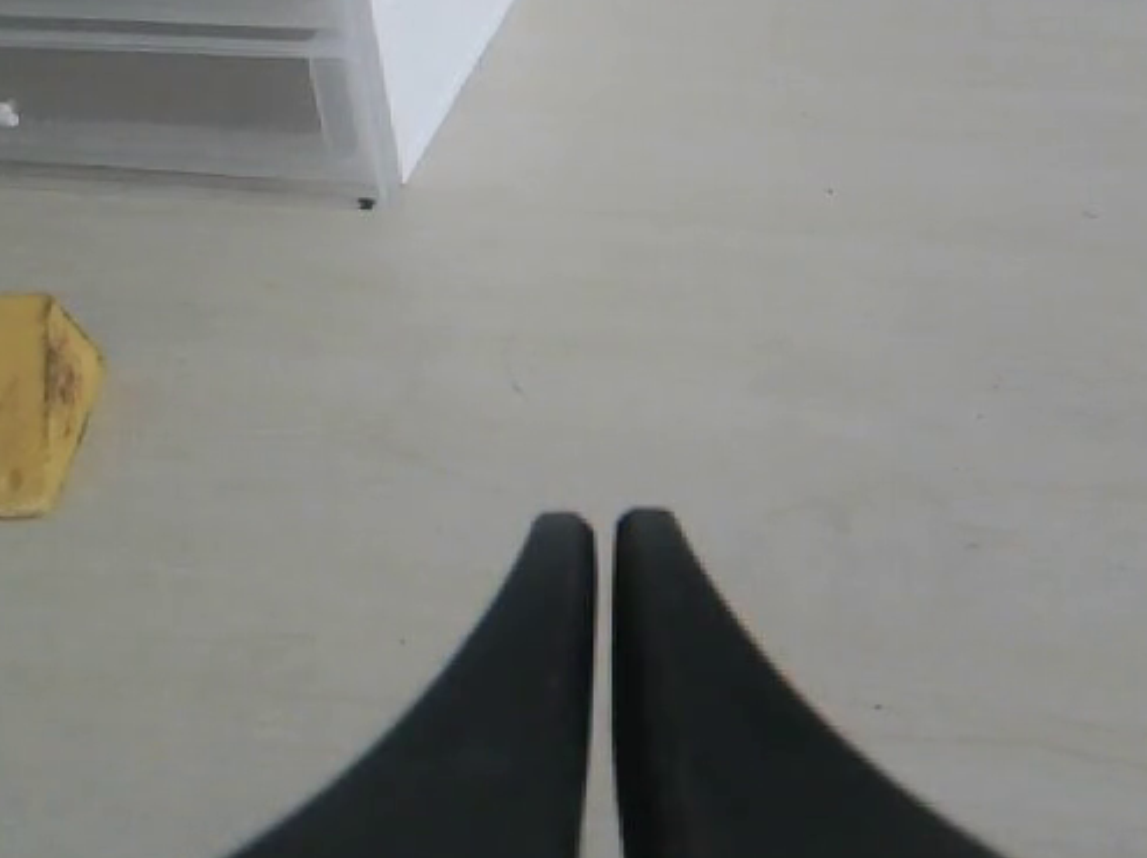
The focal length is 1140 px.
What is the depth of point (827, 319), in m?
0.418
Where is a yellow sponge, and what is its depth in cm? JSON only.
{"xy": [12, 405], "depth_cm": 36.6}
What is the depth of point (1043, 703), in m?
0.290
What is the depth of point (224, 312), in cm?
44.1
